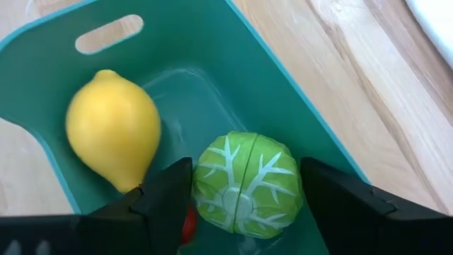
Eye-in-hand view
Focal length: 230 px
gripper line-up move for the yellow lemon at pixel (113, 131) = 60 millimetres to the left; 21 millimetres up
camera range to the yellow lemon at pixel (113, 131) = 99 millimetres
